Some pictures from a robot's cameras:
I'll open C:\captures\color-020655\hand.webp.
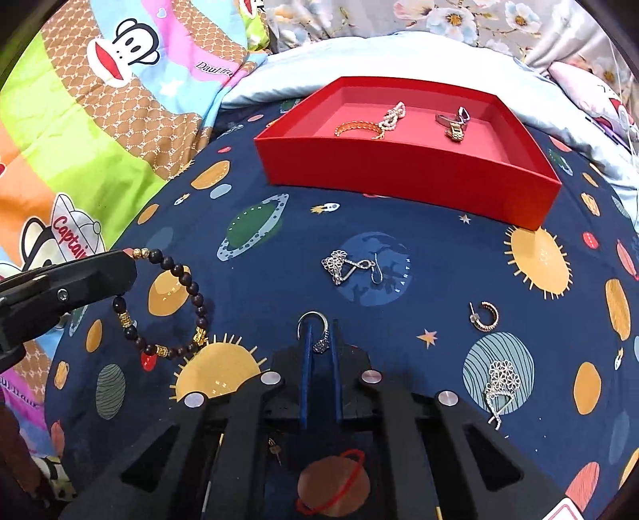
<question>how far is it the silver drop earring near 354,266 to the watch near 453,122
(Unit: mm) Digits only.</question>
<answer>245</answer>
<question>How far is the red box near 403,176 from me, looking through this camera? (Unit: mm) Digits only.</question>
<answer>161</answer>
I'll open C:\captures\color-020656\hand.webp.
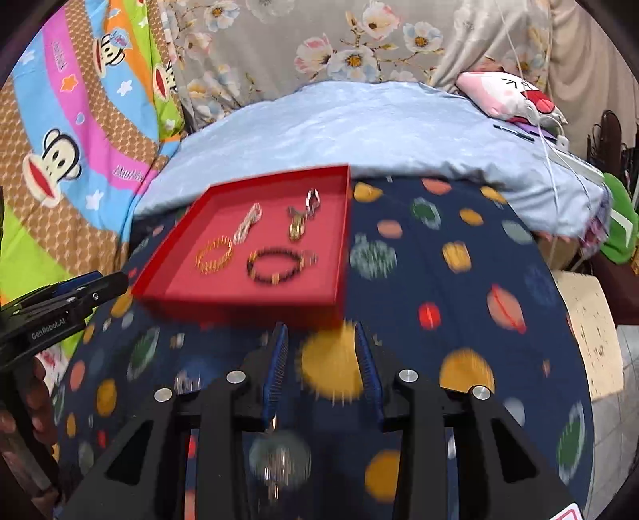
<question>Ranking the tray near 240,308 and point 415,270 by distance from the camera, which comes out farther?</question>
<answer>point 415,270</answer>
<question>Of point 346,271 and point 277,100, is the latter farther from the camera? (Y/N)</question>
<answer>Y.</answer>
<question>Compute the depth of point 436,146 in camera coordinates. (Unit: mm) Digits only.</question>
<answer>389</answer>
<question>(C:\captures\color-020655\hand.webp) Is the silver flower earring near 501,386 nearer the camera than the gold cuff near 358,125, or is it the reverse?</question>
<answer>silver flower earring</answer>
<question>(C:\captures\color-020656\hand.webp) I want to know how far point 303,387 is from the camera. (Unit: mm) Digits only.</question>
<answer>182</answer>
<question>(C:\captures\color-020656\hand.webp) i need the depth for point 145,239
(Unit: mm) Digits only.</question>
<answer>421</answer>
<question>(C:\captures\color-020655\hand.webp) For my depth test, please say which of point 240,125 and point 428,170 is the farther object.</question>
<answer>point 240,125</answer>
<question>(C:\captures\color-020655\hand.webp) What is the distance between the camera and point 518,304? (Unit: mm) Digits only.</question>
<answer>117</answer>
